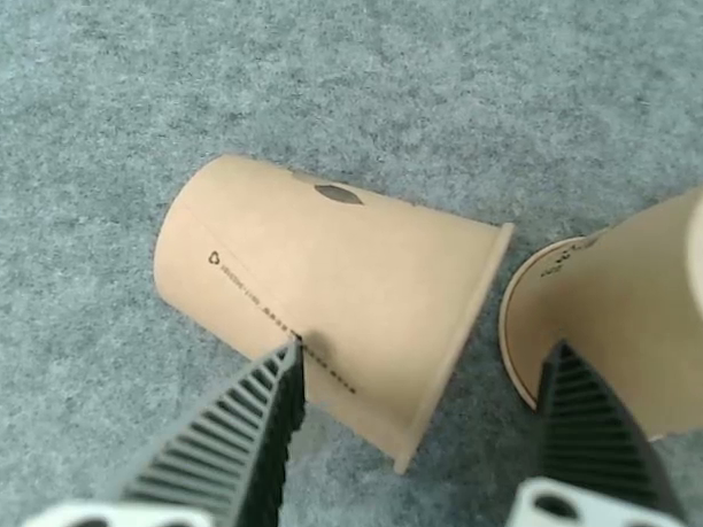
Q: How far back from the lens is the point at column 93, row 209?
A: About 18.8 centimetres.
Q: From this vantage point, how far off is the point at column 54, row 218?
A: Somewhere near 18.6 centimetres.
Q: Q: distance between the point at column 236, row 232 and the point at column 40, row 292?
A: Around 8.5 centimetres, point to point.
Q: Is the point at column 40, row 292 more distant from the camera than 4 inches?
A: yes
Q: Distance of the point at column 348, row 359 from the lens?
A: It's 13.0 centimetres away.
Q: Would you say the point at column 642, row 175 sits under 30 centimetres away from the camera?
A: yes
